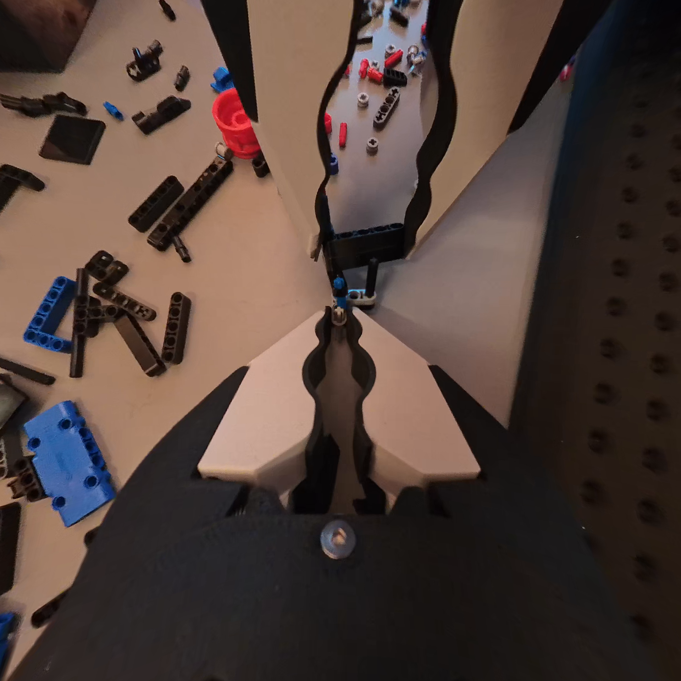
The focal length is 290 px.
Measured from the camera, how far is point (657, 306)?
0.140 m

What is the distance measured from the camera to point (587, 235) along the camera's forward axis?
151mm

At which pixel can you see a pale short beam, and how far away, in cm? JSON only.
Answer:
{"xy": [363, 295], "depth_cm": 14.9}

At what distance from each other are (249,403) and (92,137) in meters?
0.226

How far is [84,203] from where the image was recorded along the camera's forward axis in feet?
0.585

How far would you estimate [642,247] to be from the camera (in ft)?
0.481

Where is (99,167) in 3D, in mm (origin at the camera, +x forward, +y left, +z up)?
(184, 155, 111)

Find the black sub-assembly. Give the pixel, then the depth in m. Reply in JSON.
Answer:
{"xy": [363, 245], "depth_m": 0.135}

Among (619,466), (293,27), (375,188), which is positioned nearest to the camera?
(293,27)

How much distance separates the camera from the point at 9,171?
0.174 metres

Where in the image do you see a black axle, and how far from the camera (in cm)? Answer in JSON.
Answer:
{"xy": [371, 272], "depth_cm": 13.8}

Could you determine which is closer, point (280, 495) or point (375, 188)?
point (280, 495)

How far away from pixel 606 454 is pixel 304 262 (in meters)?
0.174

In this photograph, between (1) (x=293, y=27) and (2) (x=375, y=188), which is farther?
(2) (x=375, y=188)

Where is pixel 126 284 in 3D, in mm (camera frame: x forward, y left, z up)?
(167, 125, 32)

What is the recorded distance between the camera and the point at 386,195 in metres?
0.178

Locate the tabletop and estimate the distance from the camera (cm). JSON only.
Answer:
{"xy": [239, 265], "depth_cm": 16.9}

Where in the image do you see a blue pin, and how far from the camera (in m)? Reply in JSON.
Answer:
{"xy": [338, 289], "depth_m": 0.134}

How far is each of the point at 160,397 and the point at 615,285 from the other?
0.241 m

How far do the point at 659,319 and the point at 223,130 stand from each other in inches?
9.95

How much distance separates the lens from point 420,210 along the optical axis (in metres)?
0.118

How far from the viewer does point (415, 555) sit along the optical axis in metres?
0.047

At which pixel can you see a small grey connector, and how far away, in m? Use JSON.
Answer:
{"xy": [338, 316], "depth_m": 0.144}
